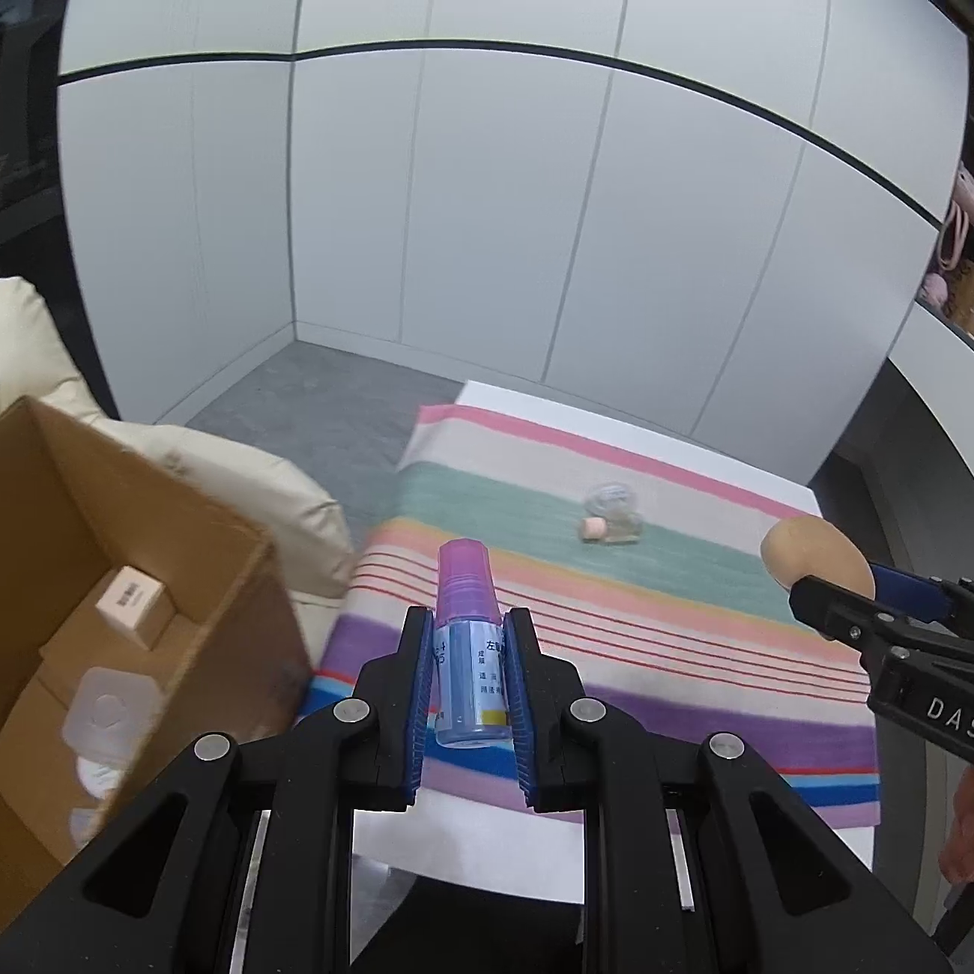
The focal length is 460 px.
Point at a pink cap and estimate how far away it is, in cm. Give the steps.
Pixel: (464, 566)
Edges: (438, 581), (492, 581)
Size in the image = 492 - 438 = 54 px
Physical size ~ 1.5 cm
Distance from the camera = focal length * physical size / size in the image = 460 * 1.5 / 54 = 12.8 cm
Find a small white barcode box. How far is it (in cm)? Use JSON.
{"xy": [138, 607], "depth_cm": 30.9}
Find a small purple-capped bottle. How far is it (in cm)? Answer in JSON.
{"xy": [467, 627], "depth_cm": 11.0}
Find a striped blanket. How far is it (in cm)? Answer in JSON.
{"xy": [676, 627], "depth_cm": 37.1}
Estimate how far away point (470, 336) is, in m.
1.28
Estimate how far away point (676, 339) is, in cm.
104.7
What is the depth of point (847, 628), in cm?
12.0
